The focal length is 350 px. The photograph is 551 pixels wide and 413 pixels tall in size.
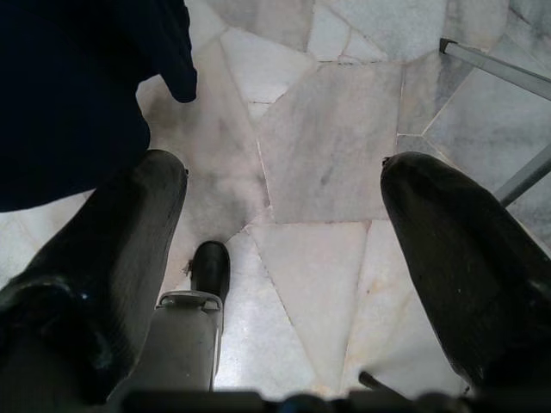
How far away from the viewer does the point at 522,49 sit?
69.7 centimetres

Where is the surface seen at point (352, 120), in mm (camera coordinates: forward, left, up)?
(666, -146, 156)

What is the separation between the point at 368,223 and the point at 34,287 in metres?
0.635

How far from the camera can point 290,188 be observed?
0.651m

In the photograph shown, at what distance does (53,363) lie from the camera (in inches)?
2.57

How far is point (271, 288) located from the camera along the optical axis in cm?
64.4

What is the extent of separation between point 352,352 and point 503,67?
54.9 cm

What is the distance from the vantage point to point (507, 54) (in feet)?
2.275

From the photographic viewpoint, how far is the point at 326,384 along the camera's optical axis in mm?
650

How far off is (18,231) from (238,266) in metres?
0.389

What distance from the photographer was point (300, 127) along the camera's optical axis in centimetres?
65.7

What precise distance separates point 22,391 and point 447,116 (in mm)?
752

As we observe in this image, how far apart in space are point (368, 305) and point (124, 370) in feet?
2.083

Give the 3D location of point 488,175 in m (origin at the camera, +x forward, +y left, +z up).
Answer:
(0.682, -0.417, 0.050)

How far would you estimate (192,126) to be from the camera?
64.1 centimetres

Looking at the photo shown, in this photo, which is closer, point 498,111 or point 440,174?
point 440,174

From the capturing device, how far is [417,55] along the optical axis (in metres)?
0.681

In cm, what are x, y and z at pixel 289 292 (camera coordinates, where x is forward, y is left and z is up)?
(64.6, -2.5, -16.7)

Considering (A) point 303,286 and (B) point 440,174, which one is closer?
(B) point 440,174

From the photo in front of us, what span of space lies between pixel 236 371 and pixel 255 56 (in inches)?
23.05

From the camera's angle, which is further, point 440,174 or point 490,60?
point 490,60
